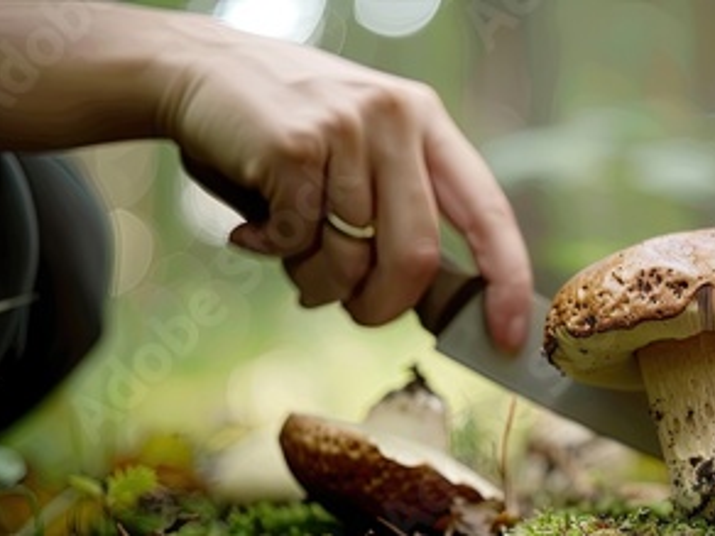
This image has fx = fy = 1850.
### In terms of distance from the camera, does the brown mushroom cap @ x=699, y=302 exceed the knife @ x=530, y=365? Answer in JSON.
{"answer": false}

### the depth at the spot at pixel x=503, y=356? (in millimetres) Answer in JSON.
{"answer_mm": 713}

### From this vantage point, how far off is the spot at pixel x=334, y=162? (in millimetres) Answer in JSON.
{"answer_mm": 656}

### Tell me how far into the scene the spot at pixel x=571, y=113 sits, measured from the camera. (in millimetres) Answer in JSON.
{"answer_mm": 855}

### The spot at pixel x=706, y=454 — depth? (in millimetres) Answer in JSON.
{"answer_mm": 622}

### If I drew a straight line from the knife @ x=530, y=365 to the brown mushroom cap @ x=699, y=302, how long would it be? (in millimetres) Answer in JSON.
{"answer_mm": 138}

